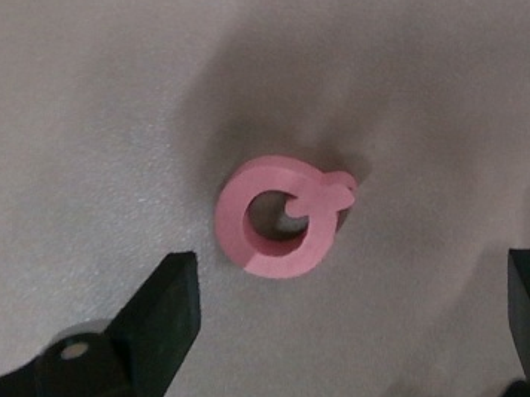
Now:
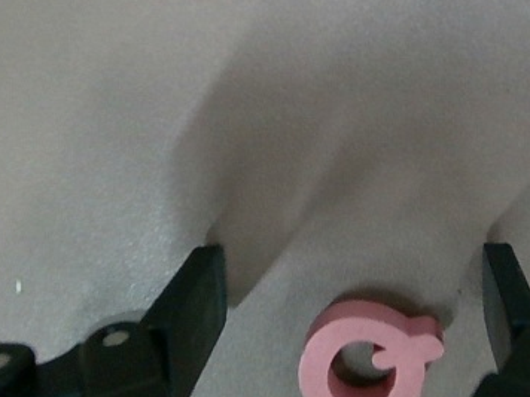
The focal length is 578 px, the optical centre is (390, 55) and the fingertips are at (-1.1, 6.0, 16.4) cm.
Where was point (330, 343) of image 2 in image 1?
[245, 191]
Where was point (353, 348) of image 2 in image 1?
[269, 200]
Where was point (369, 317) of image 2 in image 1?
[283, 167]
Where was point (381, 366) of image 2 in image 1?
[294, 215]
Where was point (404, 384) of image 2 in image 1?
[316, 232]
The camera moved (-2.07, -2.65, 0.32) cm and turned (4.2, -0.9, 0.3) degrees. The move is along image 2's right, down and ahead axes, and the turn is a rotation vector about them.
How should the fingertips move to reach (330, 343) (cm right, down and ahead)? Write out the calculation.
In image 1: (245, 191)
Lens distortion: small
Corrected for the turn = (245, 191) rotated by (-4.2, 0.9, -0.3) degrees = (253, 237)
Parallax in y = 237 − 343 = -106 px
Pixels from centre = 237 − 55 = 182 px
Depth = (focal length × move down − pixels from centre × move ahead) ÷ parallax = (578 × (-2.65) − 182 × 0.32) ÷ (-106) = (-1531.7 − 58.24) ÷ (-106) = -1589.94 ÷ (-106) = 15.0 cm
Right of the camera = (x − centre x) × depth ÷ focal length = (330 − 390) × 15.0 ÷ 578 = -1.6 cm
Down from the camera = (y − centre y) × depth ÷ focal length = (343 − 55) × 15.0 ÷ 578 = 7.5 cm
From the fingertips = (right, down, depth) − fingertips = (-1.6, 7.5, 15.0) − (-1.1, 6.0, 16.4) = (-0.5, 1.5, -1.4) cm
Between the fingers? maybe
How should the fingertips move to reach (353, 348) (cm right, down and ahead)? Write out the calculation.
In image 1: (269, 200)
Lens distortion: small
Corrected for the turn = (269, 200) rotated by (-4.2, 0.9, -0.3) degrees = (277, 246)
Parallax in y = 246 − 348 = -102 px
Pixels from centre = 246 − 55 = 191 px
Depth = (focal length × move down − pixels from centre × move ahead) ÷ parallax = (578 × (-2.65) − 191 × 0.32) ÷ (-102) = (-1531.7 − 61.12) ÷ (-102) = -1592.82 ÷ (-102) = 15.6 cm
Right of the camera = (x − centre x) × depth ÷ focal length = (353 − 390) × 15.6 ÷ 578 = -1.0 cm
Down from the camera = (y − centre y) × depth ÷ focal length = (348 − 55) × 15.6 ÷ 578 = 7.9 cm
From the fingertips = (right, down, depth) − fingertips = (-1.0, 7.9, 15.6) − (-1.1, 6.0, 16.4) = (0.1, 1.9, -0.8) cm
Between the fingers? no
